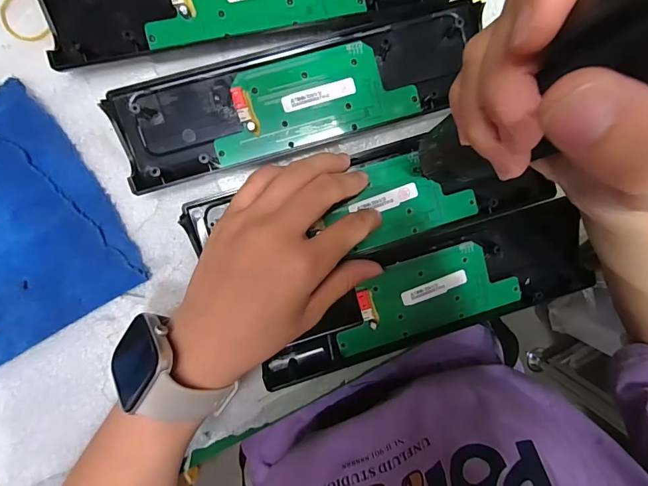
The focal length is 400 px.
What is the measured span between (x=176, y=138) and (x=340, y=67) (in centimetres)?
11.8

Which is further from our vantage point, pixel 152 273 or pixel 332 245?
pixel 152 273

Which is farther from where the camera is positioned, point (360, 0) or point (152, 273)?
point (152, 273)

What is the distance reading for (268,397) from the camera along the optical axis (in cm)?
29.9

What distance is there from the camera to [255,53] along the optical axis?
0.270m

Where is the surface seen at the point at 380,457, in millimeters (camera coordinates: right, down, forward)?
(38, 140, 259)

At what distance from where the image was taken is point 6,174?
0.268 meters

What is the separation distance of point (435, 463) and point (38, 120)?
32.2cm

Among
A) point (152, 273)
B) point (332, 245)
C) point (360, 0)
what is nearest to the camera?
point (332, 245)

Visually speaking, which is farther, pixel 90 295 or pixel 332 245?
pixel 90 295

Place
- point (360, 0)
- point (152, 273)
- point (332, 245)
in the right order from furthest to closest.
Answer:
point (152, 273) → point (360, 0) → point (332, 245)

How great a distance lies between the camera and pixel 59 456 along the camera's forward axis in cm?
29.7

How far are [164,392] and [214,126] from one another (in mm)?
166

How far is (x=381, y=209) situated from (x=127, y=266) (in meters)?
0.174

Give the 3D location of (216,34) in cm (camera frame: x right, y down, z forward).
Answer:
(-6.6, -13.2, 25.8)

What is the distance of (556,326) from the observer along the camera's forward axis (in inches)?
41.00

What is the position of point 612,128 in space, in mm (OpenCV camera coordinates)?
(64, -25, 83)

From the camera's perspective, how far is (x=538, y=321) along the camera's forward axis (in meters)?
1.143

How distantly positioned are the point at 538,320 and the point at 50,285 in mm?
1214

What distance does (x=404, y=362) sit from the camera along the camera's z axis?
0.380 metres

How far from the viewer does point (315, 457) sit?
0.907 feet

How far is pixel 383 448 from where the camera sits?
0.862ft

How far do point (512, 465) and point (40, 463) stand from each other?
1.035ft
